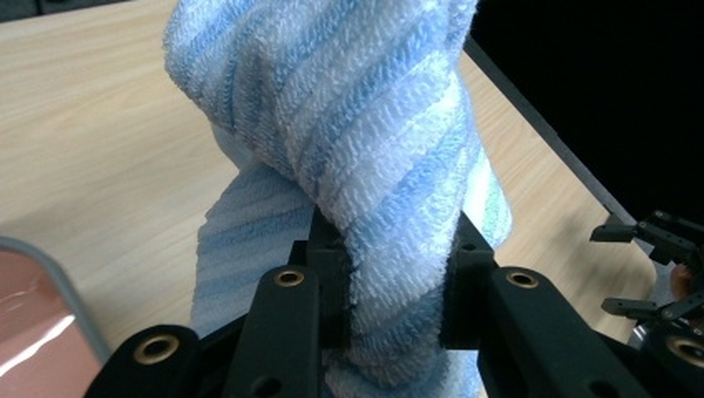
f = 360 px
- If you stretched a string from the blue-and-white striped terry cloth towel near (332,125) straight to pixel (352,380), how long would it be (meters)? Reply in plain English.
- The distance from the blue-and-white striped terry cloth towel near (332,125) to pixel (352,380) is 0.059 m.
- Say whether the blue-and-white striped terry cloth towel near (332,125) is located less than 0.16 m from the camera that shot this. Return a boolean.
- true
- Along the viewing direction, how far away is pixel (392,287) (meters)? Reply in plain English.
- From the lens, pixel (392,287) is about 0.077 m away.
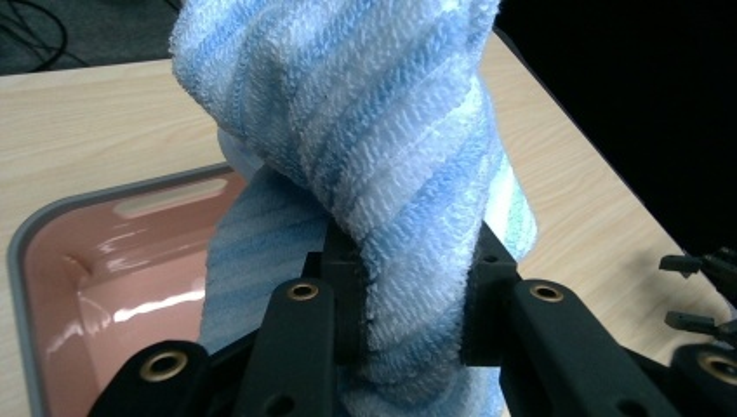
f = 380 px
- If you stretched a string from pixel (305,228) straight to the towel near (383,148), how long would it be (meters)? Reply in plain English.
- The distance from pixel (305,228) to the towel near (383,148) is 0.053 m.
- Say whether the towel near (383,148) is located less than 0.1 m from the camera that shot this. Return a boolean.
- true
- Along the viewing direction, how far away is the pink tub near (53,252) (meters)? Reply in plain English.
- From the lens, the pink tub near (53,252) is about 0.261 m away.
